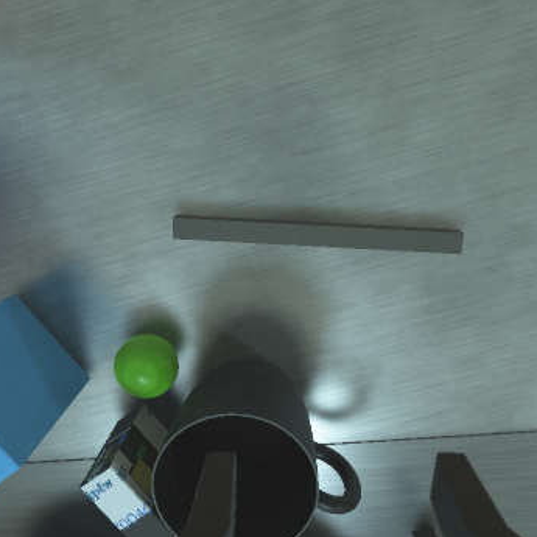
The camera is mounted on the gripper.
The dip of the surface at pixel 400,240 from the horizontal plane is 0 deg.
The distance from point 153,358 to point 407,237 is 6.6 inches.
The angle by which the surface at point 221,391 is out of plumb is 2 deg.
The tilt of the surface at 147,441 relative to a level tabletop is 90 deg.
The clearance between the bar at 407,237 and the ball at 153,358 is 2.4 inches.
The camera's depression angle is 77 deg.
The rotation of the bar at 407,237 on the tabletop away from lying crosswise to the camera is 3 deg.
